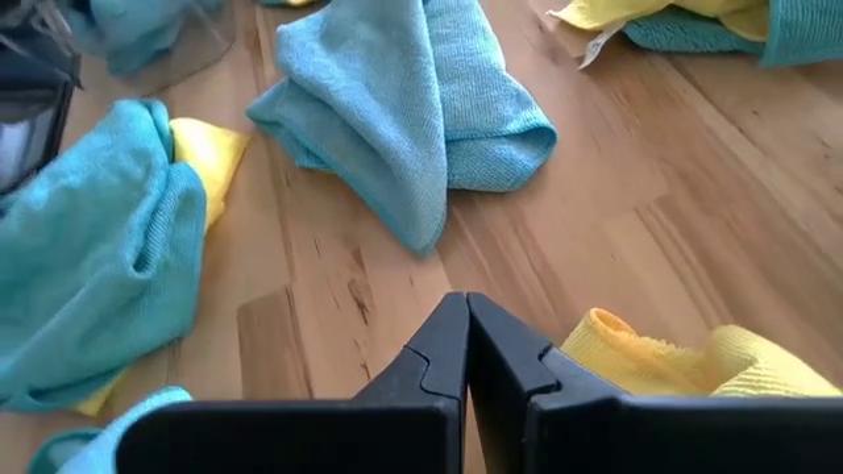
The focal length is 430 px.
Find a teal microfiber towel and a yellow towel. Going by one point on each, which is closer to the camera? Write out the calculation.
Teal microfiber towel: pixel (399, 111), depth ≈ 24.0 cm
Yellow towel: pixel (208, 145), depth ≈ 32.1 cm
Comparison: 24.0 < 32.1
Closer: teal microfiber towel
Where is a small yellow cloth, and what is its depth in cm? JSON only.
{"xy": [742, 366], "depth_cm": 14.2}
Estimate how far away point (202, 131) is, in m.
0.326
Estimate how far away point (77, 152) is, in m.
0.291
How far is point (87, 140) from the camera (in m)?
0.302
